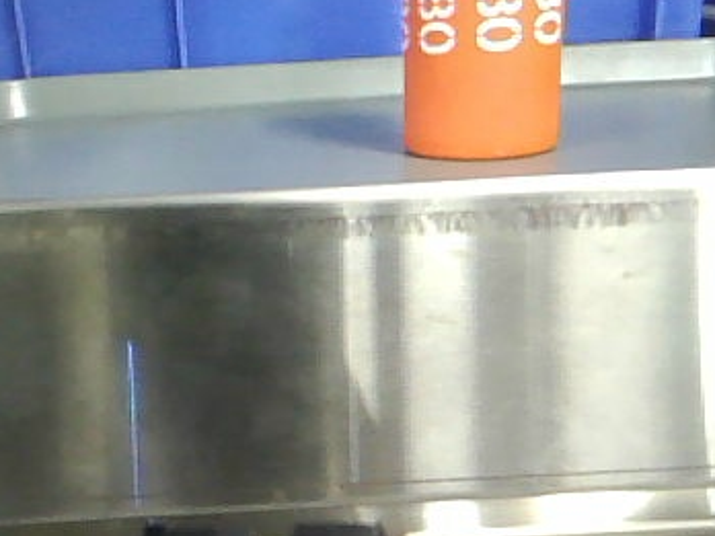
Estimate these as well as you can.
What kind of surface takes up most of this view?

A shiny metal shelf or bench

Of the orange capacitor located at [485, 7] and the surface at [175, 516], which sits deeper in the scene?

The orange capacitor located at [485, 7]

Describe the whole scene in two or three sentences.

An orange cylindrical object with white printed characters stands on a grey metal surface with a raised rim at the back. Below it is a shiny, scuffed metal front panel with bright reflections. Something bright blue fills the background at the top.

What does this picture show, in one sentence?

It shows the lower part of an orange cylinder with white printing, standing on a metal surface in front of a blue background.

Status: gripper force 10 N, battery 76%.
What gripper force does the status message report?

10 N

